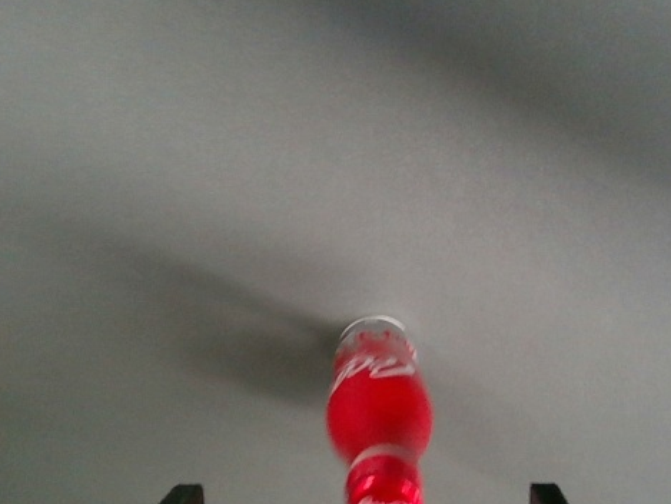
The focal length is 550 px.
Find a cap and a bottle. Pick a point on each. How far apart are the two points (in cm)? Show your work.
Cap: pixel (384, 481), depth ≈ 18.5 cm
Bottle: pixel (378, 414), depth ≈ 22.7 cm
Gap in the image plane ≈ 1.5 cm
Depth gap = 22.7 − 18.5 = 4.2 cm
Total distance = √(gap in the image plane² + depth gap²) = √(1.5² + 4.2²) = 4.5 cm
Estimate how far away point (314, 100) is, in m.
0.319
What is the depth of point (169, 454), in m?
0.358
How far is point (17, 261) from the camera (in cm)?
32.6
